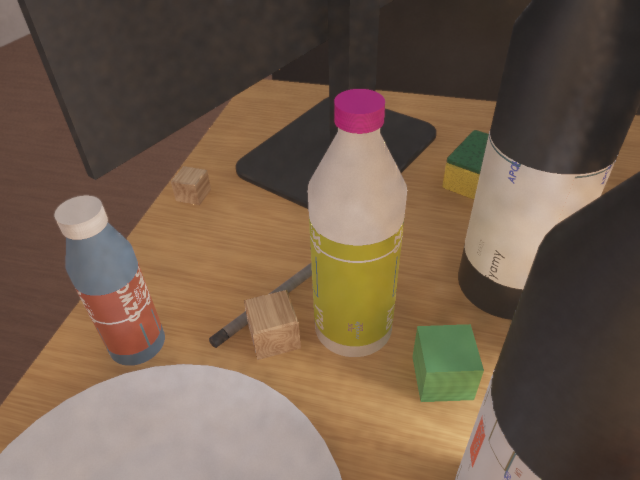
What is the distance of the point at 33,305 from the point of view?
1.49 m

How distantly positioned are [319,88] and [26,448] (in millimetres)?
582

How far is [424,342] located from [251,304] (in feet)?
0.46

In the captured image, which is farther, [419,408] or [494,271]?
[494,271]

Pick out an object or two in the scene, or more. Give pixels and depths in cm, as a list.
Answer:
- block (447,363): 38.0 cm

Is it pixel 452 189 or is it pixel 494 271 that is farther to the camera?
pixel 452 189

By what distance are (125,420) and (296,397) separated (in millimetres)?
126

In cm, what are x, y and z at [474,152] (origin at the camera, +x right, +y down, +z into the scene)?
(16.7, -9.5, 57.1)

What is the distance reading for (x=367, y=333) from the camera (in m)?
0.41

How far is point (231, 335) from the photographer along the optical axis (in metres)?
0.45

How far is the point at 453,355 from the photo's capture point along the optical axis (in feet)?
1.26

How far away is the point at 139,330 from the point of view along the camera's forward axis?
411 millimetres

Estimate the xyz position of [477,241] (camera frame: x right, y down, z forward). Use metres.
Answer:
(0.129, 0.001, 0.433)

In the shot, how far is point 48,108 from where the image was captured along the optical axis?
230.6cm

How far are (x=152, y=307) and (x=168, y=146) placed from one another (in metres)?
1.75

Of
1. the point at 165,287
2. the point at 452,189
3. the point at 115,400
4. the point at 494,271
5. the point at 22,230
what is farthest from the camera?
the point at 22,230

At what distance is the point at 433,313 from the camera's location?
0.47 m

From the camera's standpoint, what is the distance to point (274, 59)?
1.554 feet
